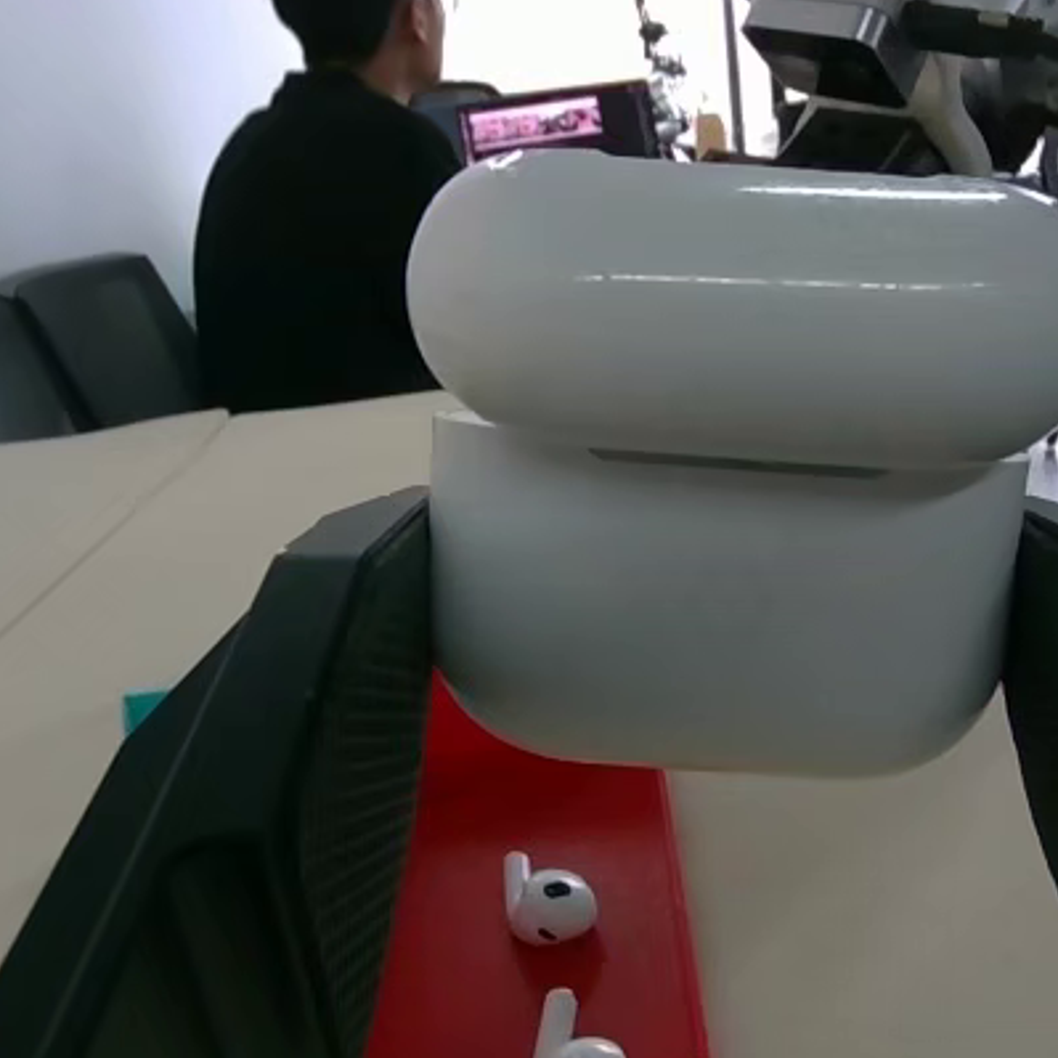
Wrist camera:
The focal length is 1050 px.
1. What depth does the camera see the earbud at pixel 552,905 at (metres)?
about 0.246 m
2. Estimate the earbud at pixel 552,905's real width, not how big it looks in the image. Measure in metres.
about 0.016 m
3. how far away is the red tray at pixel 640,950 from the camera in this shot
Measure in metres.
about 0.247 m
